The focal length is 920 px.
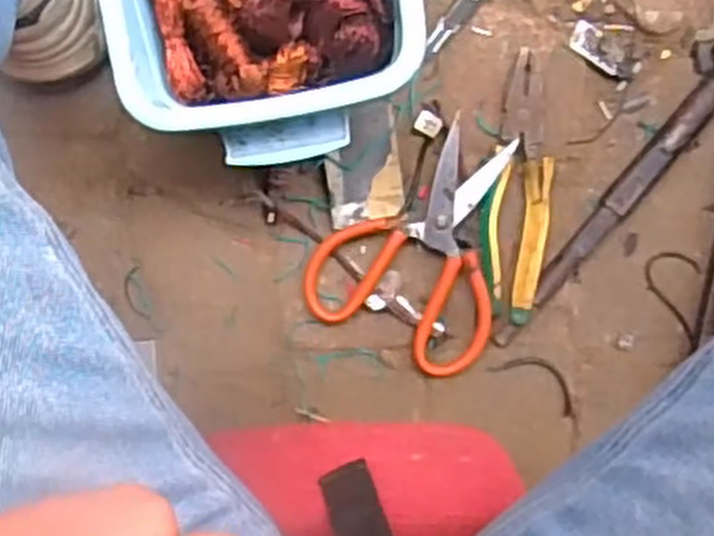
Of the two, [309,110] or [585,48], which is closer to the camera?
[309,110]

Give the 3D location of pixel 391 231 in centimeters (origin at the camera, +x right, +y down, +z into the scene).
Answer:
(2.7, -2.8, 70.8)

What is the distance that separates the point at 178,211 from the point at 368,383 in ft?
0.677

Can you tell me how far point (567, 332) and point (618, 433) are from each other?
0.314 meters

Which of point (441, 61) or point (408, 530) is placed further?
point (441, 61)

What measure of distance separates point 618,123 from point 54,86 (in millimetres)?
435

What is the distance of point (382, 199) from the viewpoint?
0.717 metres

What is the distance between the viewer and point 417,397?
73.7 cm

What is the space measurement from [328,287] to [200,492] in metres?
0.328

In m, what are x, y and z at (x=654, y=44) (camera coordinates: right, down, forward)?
(0.223, -0.167, 0.697)

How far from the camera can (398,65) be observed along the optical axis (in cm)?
56.0

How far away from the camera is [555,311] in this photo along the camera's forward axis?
728 millimetres

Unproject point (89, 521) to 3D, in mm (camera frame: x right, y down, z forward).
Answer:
(-56, 53, 191)

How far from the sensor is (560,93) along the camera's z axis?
0.705 m

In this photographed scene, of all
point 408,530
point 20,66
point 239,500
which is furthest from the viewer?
point 20,66

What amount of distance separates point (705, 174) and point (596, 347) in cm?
15.5

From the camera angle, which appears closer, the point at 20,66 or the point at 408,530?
the point at 408,530

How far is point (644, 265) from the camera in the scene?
2.354 ft

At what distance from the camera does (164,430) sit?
40.4 centimetres

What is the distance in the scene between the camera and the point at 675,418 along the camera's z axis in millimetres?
388

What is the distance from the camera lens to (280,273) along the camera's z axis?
2.407ft

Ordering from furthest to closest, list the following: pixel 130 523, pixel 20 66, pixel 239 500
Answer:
pixel 20 66 > pixel 239 500 > pixel 130 523

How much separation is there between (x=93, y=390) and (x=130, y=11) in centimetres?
30.3
